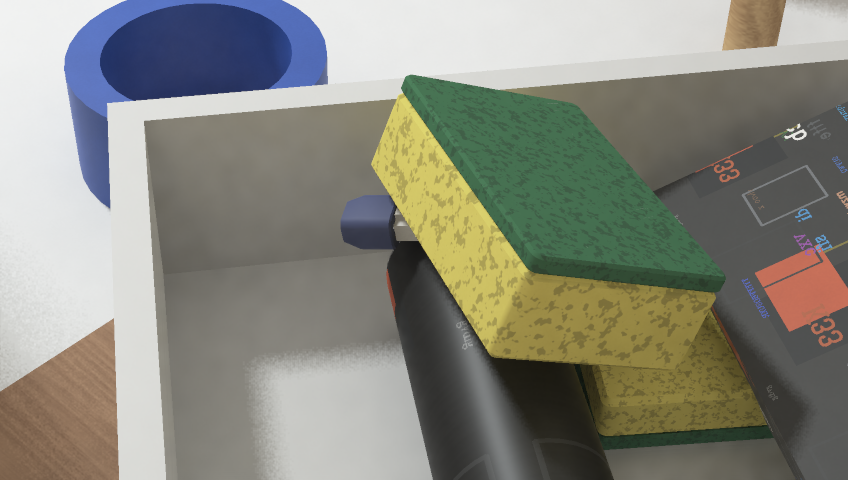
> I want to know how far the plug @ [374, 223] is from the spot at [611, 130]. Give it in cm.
10.9 centimetres
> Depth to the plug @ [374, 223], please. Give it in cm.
50.1 centimetres
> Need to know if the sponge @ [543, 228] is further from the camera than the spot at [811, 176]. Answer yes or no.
No
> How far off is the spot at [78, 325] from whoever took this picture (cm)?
54.7 centimetres
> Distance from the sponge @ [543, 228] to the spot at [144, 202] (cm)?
13.6 centimetres
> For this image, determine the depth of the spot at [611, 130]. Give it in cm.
55.7 centimetres
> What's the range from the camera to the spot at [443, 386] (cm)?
46.4 centimetres
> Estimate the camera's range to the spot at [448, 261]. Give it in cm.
45.4 centimetres
